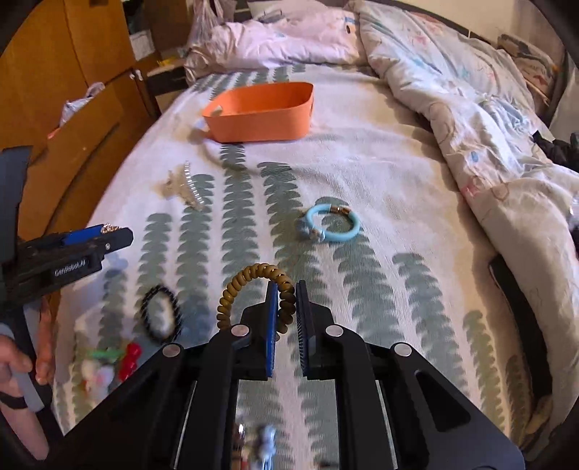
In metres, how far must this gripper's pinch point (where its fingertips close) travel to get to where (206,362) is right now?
0.073

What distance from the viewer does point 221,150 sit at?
1.184 ft

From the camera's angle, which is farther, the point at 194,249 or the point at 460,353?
the point at 194,249

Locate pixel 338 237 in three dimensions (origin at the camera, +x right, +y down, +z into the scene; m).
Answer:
(0.056, 0.005, 0.234)

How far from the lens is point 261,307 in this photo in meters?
0.098

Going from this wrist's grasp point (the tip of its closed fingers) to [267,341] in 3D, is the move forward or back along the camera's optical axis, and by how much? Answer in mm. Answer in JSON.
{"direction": "back", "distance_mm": 52}

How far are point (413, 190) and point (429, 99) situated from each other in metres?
0.250

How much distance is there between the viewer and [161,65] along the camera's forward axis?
3.436 feet

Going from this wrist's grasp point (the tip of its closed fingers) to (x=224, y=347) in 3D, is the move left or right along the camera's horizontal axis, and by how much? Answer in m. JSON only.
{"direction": "left", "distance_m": 0.023}

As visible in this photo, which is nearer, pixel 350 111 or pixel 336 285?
pixel 336 285

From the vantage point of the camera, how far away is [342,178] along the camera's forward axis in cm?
30.0

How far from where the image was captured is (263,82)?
1.795 feet

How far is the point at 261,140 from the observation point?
1.249ft

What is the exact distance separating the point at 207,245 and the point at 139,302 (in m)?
0.119

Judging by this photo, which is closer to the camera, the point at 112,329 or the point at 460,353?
the point at 460,353

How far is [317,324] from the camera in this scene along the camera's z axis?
86 millimetres

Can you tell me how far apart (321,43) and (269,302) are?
2.959ft

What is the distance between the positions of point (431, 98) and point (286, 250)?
43.7 cm

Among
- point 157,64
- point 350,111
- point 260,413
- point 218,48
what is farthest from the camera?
point 157,64

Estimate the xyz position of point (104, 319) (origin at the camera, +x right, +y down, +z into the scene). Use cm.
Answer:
(-23.8, 11.5, 20.6)

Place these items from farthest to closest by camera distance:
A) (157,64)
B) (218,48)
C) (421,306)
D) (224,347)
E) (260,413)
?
1. (157,64)
2. (218,48)
3. (421,306)
4. (260,413)
5. (224,347)

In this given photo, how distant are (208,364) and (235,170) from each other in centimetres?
31.2

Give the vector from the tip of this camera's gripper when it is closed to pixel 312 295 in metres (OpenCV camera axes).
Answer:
(0.024, 0.025, 0.081)

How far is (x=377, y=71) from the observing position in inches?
22.24

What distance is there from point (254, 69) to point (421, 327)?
0.851m

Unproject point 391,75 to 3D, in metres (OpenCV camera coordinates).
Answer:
(0.313, -0.468, 0.491)

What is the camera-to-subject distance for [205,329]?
8.33 inches
